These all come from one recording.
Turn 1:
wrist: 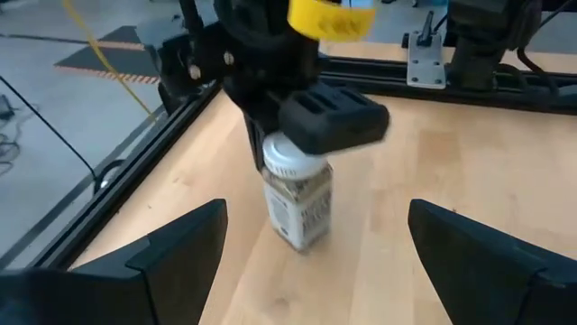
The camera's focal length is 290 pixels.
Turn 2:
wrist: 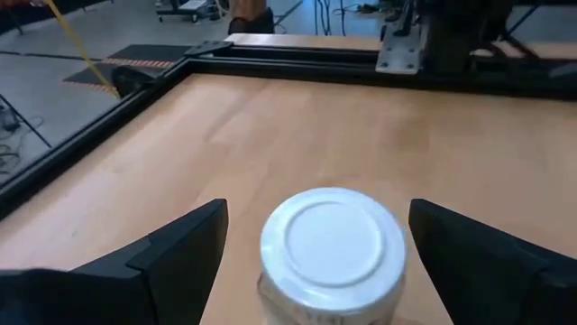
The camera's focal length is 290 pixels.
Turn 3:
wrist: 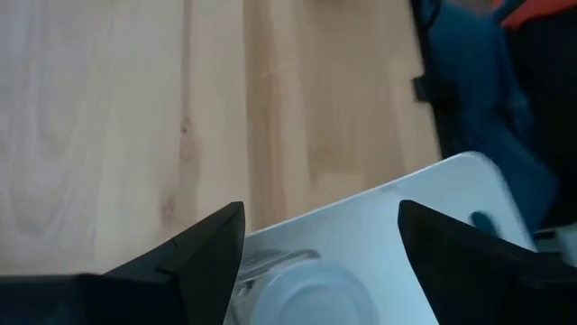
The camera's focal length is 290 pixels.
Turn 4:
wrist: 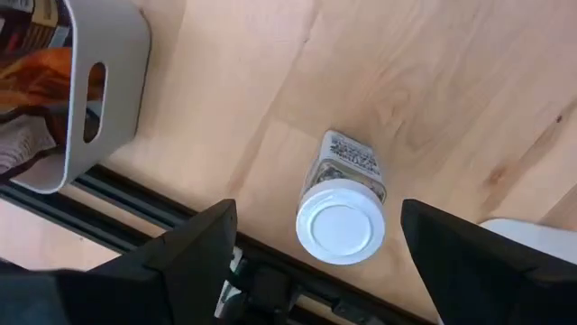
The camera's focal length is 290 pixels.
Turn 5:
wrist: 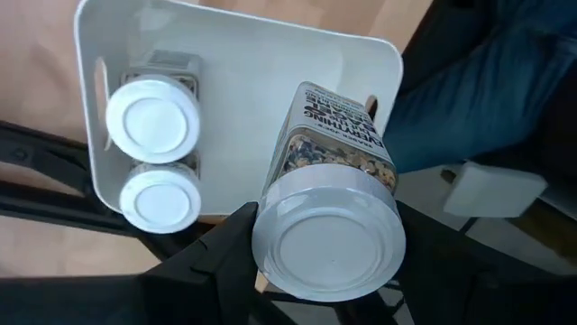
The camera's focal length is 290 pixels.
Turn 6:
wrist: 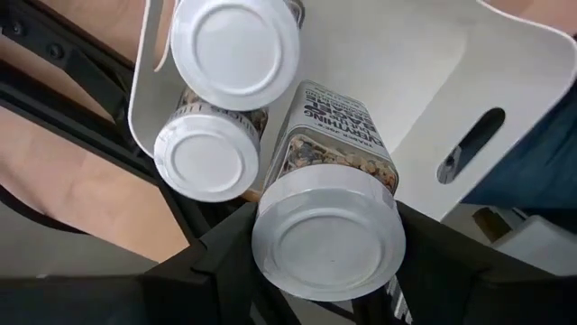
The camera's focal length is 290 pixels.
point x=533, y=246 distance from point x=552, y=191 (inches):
6.3
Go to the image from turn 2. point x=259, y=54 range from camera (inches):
17.7
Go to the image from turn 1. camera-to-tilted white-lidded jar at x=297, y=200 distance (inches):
8.4
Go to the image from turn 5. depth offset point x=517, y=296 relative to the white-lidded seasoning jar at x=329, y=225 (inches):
-1.4
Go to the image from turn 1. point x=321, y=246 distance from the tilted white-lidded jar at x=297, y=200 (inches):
2.8
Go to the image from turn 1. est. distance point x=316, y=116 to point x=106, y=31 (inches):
149.0
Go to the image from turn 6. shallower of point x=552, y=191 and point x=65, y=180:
point x=65, y=180
